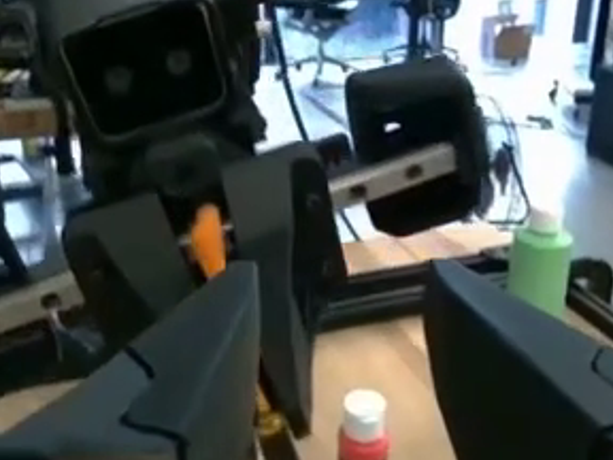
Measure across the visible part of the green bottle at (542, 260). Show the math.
Real size ≈ 4.8 cm
Opposite edges: (509, 257), (568, 264)
Size in pixels = √((568 - 509)² + (264 - 257)²) = 59 px
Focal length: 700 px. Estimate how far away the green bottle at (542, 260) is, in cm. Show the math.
Depth = focal length · real size / size in pixels = 700 · 4.8 / 59 = 56.9 cm
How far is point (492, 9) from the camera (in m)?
5.07
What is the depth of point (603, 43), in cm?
424.2
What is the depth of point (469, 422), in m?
0.09
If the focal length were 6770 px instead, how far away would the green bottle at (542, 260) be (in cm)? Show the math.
Depth = focal length · real size / size in pixels = 6770 · 4.8 / 59 = 550.8 cm
